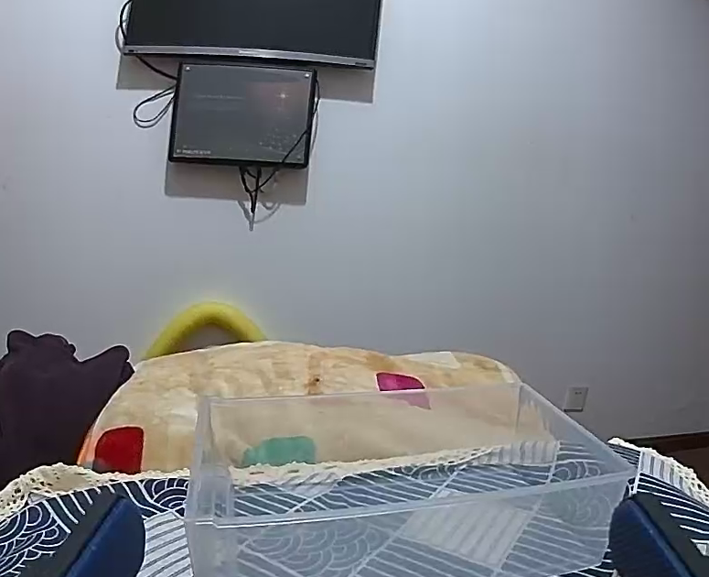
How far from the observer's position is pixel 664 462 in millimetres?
423

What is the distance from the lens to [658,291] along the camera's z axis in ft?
6.335

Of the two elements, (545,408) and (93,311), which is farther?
(93,311)

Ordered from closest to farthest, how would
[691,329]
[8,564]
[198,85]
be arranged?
[8,564], [198,85], [691,329]

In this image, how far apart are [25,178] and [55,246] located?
0.233 meters

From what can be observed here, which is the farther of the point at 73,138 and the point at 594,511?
the point at 73,138

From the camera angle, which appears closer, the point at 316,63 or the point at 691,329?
the point at 316,63

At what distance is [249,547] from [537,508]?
154 millimetres

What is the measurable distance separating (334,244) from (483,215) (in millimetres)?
482

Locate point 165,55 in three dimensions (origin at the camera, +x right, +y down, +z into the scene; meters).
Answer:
(-0.543, -0.674, 1.458)

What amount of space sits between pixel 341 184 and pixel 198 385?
960 millimetres

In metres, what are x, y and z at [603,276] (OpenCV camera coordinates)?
(0.881, -0.056, 1.867)

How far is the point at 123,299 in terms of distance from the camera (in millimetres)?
1572

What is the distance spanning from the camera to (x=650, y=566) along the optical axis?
3.31 inches

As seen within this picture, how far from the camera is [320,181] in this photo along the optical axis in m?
1.634

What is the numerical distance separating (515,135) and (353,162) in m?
0.538

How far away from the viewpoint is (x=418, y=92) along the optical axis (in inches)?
64.79

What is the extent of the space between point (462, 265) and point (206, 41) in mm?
1029

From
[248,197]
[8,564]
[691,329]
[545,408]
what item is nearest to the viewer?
[8,564]

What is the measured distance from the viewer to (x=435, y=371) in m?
0.971

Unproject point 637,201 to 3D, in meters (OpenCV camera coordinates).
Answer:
(1.019, -0.336, 1.851)

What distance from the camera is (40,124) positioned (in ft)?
4.730

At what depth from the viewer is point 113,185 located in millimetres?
1518
